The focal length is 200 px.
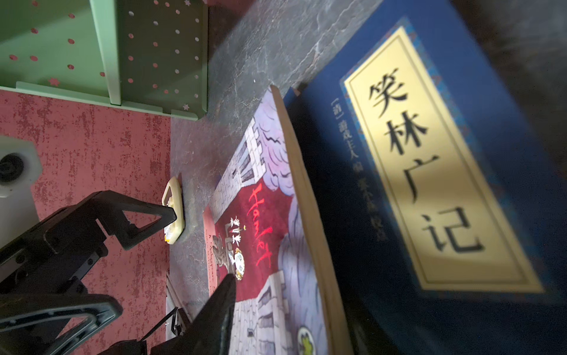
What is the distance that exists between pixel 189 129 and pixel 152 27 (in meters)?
0.179

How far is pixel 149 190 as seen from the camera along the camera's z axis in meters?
0.613

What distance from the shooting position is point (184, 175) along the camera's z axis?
0.466 m

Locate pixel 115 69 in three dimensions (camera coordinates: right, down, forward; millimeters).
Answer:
(-145, -85, 175)

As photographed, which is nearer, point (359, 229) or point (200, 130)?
point (359, 229)

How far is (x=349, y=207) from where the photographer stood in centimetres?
9.9

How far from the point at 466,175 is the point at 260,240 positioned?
97mm

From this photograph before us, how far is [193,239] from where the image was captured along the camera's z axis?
0.397 meters

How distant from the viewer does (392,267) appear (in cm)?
8.3

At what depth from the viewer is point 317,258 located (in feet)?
0.250

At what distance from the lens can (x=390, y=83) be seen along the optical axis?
8.4cm

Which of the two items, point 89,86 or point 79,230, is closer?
point 79,230

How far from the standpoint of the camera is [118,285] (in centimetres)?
55.8

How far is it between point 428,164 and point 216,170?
0.897 feet

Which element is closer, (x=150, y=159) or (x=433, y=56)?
(x=433, y=56)

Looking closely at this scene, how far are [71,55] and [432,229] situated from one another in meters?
0.404

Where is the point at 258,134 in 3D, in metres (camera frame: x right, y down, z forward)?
(-0.013, -0.023, 0.123)

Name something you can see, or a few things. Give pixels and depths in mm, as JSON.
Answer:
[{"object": "blue book", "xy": [429, 159], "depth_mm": 73}]
